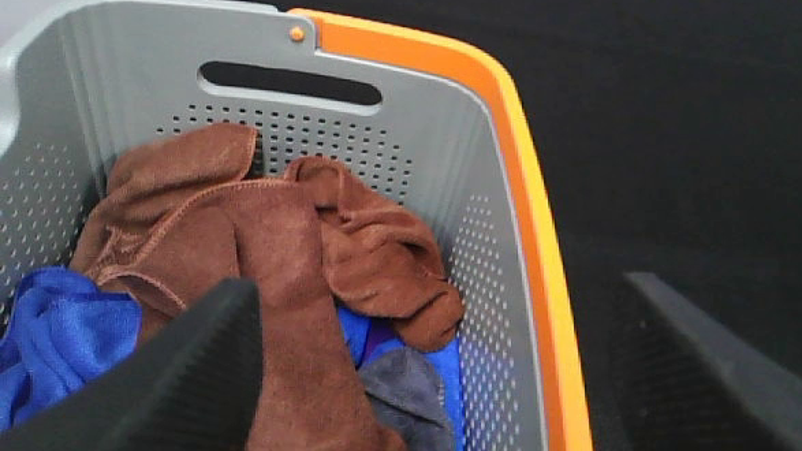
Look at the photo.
Please report the left/right offset of the grey basket at (101, 78) from the gripper. Round it.

The lateral shift required before the jaws line up with the grey basket at (101, 78) is 8 inches left.

In which lateral direction, left or right, does the rust-brown towel at (181, 224) sit relative to the gripper?

In the photo, the rust-brown towel at (181, 224) is found to the left of the gripper.

20 inches forward along the gripper axis — would that still leave it short of the rust-brown towel at (181, 224)?

no

What offset, measured in the gripper's frame, separates the fingertips from the blue cloth at (71, 328)? Round it.

The three-part move needed to put the fingertips on the blue cloth at (71, 328) is 7 inches left, 5 inches down and 7 inches forward.

how far forward along the approach axis is the grey basket at (101, 78) relative to the finger tips
Round it.

To be level with the grey basket at (101, 78), the gripper must still advance 12 inches.

